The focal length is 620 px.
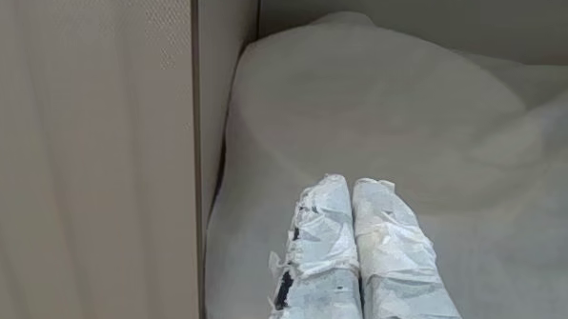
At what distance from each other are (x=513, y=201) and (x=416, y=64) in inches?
7.20

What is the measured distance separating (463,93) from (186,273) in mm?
306

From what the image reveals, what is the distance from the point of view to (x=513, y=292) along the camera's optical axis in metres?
0.400

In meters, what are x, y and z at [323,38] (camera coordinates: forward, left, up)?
(0.568, -0.036, 0.106)

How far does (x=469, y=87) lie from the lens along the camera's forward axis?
55.8cm

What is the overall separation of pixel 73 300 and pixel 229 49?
7.61 inches

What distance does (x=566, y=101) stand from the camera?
0.537 meters

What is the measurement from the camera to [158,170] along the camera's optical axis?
33.0cm

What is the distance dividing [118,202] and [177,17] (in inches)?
4.59

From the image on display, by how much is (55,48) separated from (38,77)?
0.064 ft

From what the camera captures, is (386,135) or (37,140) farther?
(386,135)

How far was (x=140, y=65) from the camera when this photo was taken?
0.294 meters

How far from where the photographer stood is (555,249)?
0.417 metres

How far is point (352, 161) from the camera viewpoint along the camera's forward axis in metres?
0.449

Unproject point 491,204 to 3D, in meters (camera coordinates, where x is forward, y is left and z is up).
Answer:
(0.433, -0.147, -0.032)

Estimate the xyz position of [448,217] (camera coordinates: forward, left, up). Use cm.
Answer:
(41.4, -11.1, -3.9)

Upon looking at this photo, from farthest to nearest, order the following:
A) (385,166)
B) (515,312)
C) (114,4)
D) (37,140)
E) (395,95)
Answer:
(395,95) → (385,166) → (515,312) → (37,140) → (114,4)

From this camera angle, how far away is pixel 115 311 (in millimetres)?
403

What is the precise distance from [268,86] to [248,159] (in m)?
0.086

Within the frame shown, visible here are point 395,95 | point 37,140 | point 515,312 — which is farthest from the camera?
point 395,95

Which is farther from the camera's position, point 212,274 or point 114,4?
point 212,274

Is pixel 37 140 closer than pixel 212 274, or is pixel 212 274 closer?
pixel 37 140

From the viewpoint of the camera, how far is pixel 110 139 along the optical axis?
0.320 meters
